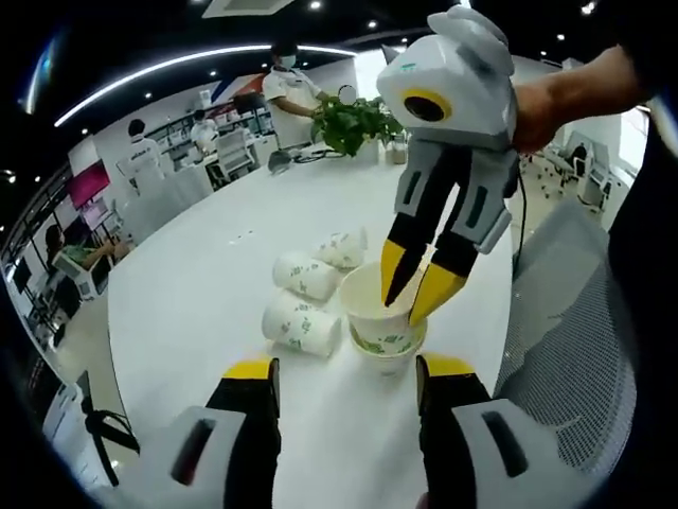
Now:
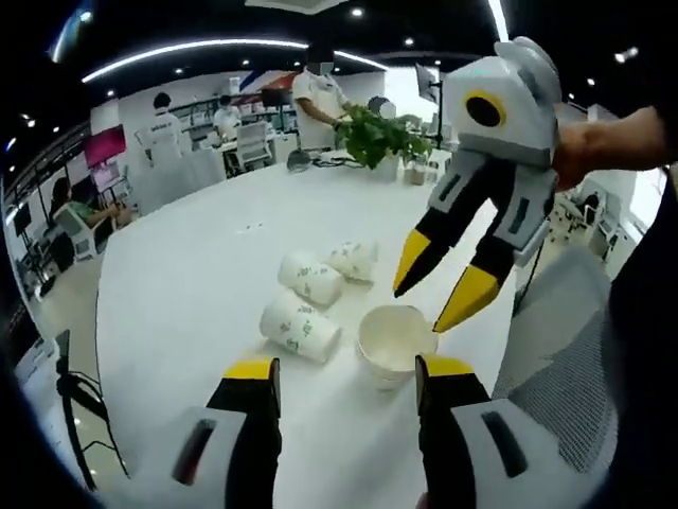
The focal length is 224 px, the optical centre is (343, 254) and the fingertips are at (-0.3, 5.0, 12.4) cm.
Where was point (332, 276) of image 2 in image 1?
[324, 270]
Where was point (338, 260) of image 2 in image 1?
[328, 253]
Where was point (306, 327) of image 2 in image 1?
[305, 324]
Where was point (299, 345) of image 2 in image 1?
[301, 342]
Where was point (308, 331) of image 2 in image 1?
[308, 328]
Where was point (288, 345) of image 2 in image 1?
[291, 344]
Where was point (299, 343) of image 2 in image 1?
[300, 340]
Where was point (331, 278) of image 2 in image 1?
[323, 272]
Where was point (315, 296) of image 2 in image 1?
[311, 292]
